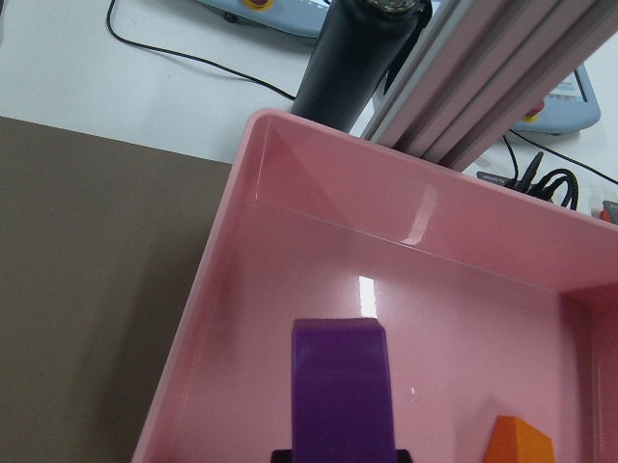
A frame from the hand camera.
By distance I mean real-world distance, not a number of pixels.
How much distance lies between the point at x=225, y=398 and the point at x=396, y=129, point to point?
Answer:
19.6 centimetres
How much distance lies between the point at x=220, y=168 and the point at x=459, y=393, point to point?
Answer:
24.5 centimetres
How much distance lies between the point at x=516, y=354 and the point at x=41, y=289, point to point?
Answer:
34.2 centimetres
